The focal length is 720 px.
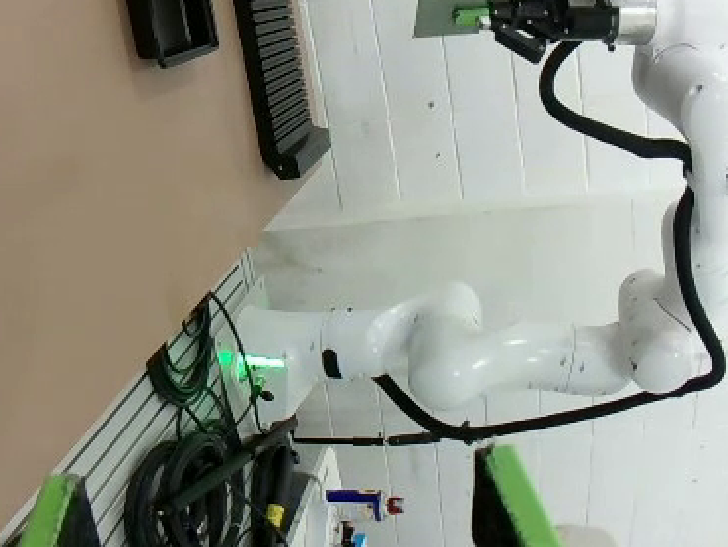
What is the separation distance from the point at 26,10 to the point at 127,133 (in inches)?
6.41

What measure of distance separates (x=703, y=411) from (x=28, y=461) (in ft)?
7.613

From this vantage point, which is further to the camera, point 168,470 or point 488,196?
point 488,196

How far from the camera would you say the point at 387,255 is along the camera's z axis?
220.9 centimetres

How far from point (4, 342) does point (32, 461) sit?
0.288 feet

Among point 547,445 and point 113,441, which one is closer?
point 113,441

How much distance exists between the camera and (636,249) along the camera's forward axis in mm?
2035

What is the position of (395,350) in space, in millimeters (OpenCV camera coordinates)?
(50, 120, 1106)

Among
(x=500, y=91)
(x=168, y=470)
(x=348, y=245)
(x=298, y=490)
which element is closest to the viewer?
(x=168, y=470)

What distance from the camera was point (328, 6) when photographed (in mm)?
2028

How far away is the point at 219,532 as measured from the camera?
97.6 centimetres

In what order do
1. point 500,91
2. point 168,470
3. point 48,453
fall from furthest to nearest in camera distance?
point 500,91 → point 168,470 → point 48,453

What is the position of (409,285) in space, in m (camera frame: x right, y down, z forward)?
(0.142, 0.037, 2.224)

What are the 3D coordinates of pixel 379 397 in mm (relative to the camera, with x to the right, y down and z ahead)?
(57, 426, 2423)

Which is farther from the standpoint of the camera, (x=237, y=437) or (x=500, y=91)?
(x=500, y=91)

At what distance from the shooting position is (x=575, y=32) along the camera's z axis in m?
0.730

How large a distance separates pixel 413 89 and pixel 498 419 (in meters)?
1.158

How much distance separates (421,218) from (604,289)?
60.4 cm

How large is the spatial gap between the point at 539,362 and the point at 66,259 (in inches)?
29.75

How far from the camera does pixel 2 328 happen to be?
432mm

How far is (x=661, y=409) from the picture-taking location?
2285 mm

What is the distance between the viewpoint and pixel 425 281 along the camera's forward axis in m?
2.211

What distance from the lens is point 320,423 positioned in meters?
2.498
